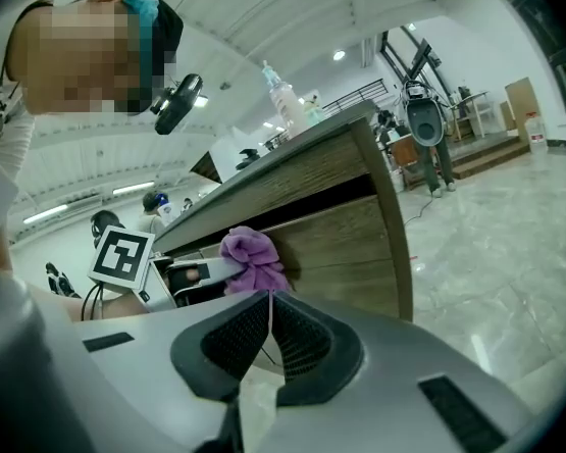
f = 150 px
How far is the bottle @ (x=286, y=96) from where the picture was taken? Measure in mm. Close to 212mm.
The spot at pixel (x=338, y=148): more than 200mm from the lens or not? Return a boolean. False
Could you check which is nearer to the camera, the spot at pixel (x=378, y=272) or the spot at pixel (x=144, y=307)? Pretty sure it's the spot at pixel (x=144, y=307).
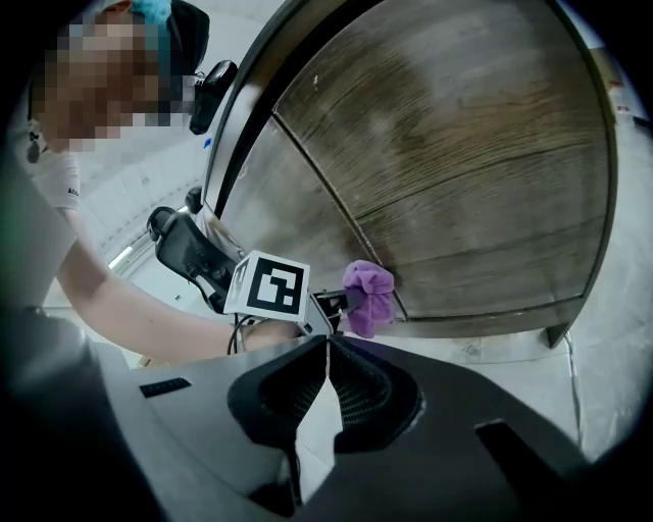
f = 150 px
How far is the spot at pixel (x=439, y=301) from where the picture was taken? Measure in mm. Close to 238mm.
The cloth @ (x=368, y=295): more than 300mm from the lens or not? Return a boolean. False
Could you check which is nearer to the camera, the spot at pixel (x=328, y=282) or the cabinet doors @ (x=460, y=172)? Pretty sure it's the cabinet doors @ (x=460, y=172).
